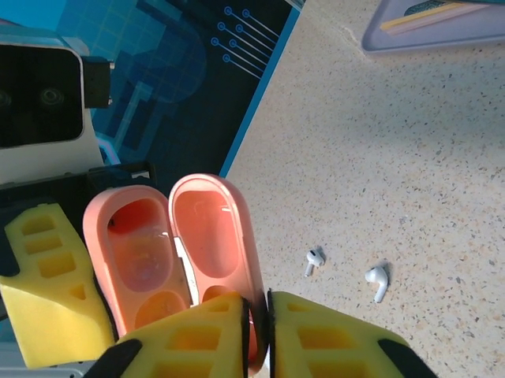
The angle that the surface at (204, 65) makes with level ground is 89 deg.
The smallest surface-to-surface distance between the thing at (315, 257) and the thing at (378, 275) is 7 cm.
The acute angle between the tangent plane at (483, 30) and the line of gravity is 87 deg.
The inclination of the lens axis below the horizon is 27 deg.
